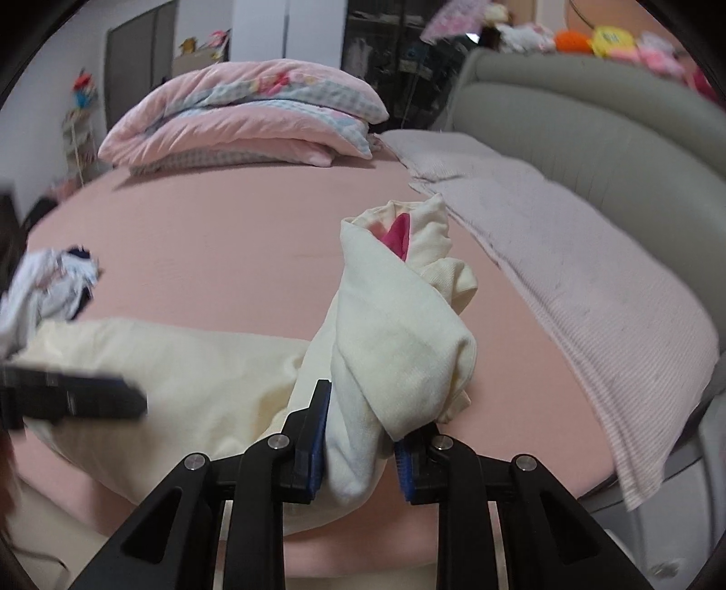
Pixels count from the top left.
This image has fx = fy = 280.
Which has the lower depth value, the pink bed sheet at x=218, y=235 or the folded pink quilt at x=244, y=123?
the pink bed sheet
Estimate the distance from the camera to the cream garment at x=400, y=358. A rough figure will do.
roughly 8 centimeters
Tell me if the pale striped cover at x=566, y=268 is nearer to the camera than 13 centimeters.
no
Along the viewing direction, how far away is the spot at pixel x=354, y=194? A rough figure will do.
roughly 53 centimeters
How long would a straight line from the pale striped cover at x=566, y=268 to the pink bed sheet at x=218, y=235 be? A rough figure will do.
roughly 54 centimeters
